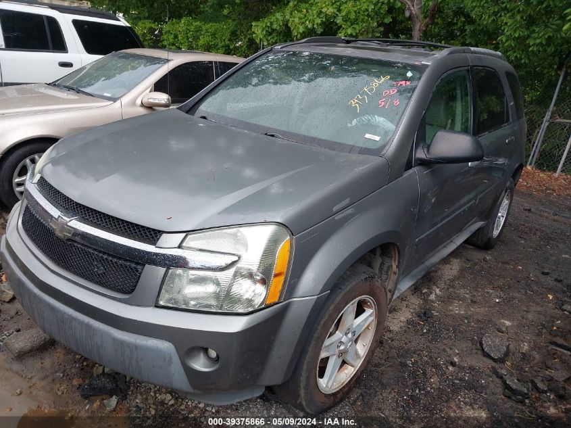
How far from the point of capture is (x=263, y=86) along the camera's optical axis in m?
3.29

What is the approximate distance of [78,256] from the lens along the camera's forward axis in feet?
6.79

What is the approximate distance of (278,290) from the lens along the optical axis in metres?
1.94

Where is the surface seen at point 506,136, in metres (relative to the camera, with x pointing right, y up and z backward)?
(1.91, 0.67, -4.00)

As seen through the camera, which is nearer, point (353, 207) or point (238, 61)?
point (353, 207)

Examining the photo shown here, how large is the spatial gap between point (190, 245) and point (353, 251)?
78 cm

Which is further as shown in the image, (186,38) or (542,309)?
(186,38)

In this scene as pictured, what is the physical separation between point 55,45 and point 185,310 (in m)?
6.34

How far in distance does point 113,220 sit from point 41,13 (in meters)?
6.10

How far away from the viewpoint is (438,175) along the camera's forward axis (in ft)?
9.59

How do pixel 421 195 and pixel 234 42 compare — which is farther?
pixel 234 42

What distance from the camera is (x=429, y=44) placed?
3648 mm

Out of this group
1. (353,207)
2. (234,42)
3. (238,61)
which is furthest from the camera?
(234,42)

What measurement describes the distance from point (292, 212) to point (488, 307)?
2.54 metres

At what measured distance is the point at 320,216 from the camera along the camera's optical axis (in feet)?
6.86

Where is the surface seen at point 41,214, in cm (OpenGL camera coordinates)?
(-118, 0, -224)

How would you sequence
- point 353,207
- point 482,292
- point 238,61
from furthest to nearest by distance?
point 238,61 → point 482,292 → point 353,207

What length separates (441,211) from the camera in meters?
3.13

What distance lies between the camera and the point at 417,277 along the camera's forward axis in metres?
3.19

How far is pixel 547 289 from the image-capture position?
13.8 ft

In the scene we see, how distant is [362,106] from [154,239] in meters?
1.59

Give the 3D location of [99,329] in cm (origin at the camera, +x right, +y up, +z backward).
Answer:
(-78, -49, -195)

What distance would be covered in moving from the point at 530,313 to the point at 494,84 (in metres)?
1.90
